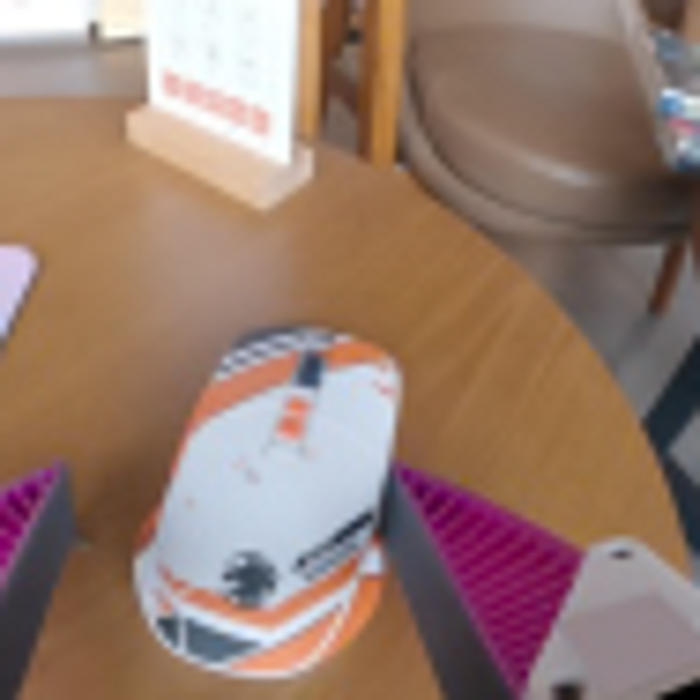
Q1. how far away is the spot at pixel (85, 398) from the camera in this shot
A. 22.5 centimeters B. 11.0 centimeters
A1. A.

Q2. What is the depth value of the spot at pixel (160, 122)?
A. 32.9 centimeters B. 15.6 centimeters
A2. A.

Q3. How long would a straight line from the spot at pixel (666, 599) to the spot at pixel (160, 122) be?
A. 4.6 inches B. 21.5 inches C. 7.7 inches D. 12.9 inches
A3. D.

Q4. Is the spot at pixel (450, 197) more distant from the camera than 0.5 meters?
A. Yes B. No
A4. A.

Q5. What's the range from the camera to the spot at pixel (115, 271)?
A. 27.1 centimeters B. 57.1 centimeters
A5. A.

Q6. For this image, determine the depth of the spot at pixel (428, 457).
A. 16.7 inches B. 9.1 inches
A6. B.

